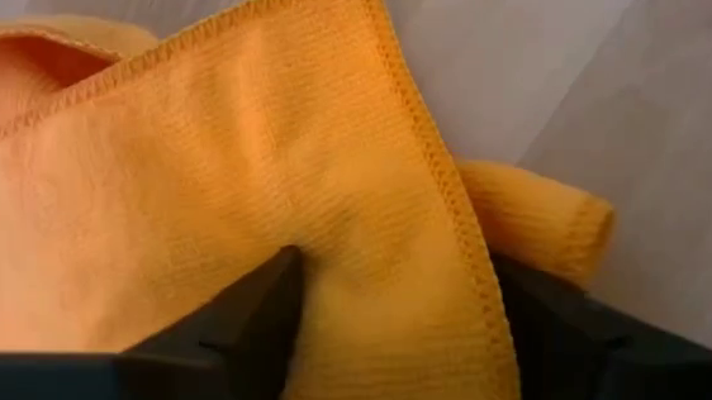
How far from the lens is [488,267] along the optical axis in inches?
3.49

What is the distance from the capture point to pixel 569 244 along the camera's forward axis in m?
0.084

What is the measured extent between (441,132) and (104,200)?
100 millimetres

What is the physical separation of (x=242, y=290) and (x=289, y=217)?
3.1cm

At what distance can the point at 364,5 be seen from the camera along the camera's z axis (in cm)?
10.5

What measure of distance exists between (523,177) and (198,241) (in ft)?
0.279

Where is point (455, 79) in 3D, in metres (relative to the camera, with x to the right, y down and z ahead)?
(0.024, -0.029, 0.100)

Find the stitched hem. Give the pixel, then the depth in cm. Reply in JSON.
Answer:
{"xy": [447, 193], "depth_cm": 9.4}

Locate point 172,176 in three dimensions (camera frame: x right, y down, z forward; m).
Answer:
(-0.053, -0.007, 0.117)

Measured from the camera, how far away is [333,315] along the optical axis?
0.098m

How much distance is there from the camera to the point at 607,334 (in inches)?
2.43

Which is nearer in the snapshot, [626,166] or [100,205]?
[626,166]

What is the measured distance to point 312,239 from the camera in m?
0.104

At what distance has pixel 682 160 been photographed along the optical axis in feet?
0.287

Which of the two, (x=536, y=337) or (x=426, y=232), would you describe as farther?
(x=426, y=232)

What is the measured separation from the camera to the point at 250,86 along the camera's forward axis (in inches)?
4.37

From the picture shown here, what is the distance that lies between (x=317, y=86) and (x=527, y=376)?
0.269 ft
